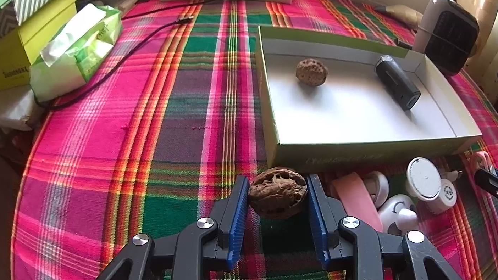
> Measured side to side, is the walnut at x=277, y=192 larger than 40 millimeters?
No.
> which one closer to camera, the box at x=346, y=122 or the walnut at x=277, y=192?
The walnut.
